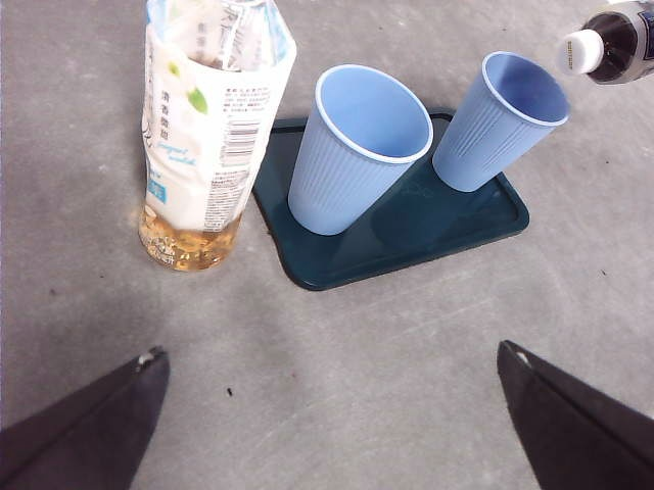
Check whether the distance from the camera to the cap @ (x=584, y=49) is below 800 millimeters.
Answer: yes
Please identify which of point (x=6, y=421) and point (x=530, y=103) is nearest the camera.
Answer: point (x=6, y=421)
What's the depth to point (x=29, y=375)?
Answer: approx. 266 millimeters
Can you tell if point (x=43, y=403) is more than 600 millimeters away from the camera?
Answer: no
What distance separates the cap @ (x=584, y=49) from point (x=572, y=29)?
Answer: approx. 480 millimeters
